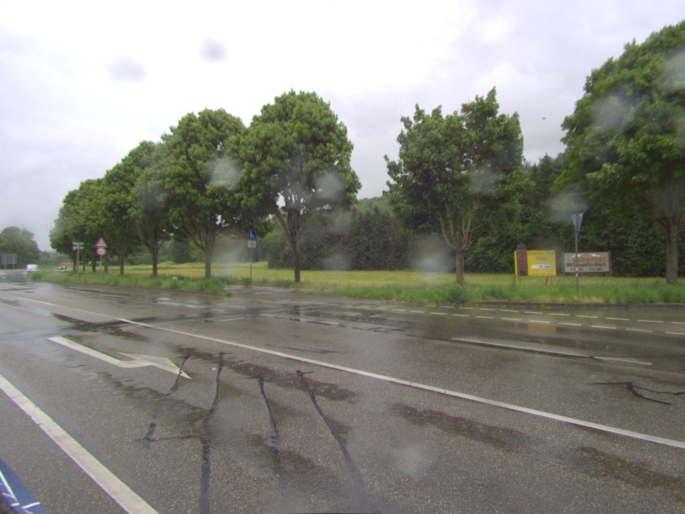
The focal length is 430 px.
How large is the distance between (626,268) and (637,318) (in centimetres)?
2723

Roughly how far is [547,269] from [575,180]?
5112mm

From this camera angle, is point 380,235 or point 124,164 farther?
point 380,235

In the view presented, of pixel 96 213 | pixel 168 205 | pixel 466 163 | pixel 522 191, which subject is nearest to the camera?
pixel 522 191

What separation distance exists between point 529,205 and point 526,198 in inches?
32.7

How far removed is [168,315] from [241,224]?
1786 centimetres

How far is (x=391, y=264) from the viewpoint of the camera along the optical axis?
5542 centimetres

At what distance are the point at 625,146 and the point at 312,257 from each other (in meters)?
52.4

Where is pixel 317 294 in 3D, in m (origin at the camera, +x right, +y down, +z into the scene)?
(-1.11, 1.64, 19.04)

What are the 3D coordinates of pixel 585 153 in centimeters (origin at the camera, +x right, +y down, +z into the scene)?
(1111, -461, 1969)

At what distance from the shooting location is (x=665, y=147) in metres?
16.6

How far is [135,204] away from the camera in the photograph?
34154 mm

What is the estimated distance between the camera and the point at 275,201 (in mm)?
26785

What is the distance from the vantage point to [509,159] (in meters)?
20.2

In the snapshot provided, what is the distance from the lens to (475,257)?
45.2 metres

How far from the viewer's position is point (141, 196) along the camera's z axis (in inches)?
1140

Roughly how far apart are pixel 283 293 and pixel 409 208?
7.29 meters

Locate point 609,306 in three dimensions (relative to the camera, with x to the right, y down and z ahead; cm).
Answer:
(873, 156, 1416)

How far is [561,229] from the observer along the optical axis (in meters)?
41.6

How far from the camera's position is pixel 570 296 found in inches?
589

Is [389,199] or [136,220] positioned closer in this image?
[389,199]

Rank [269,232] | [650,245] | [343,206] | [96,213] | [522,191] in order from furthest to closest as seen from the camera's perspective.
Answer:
[96,213]
[650,245]
[269,232]
[343,206]
[522,191]

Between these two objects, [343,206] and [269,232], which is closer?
[343,206]
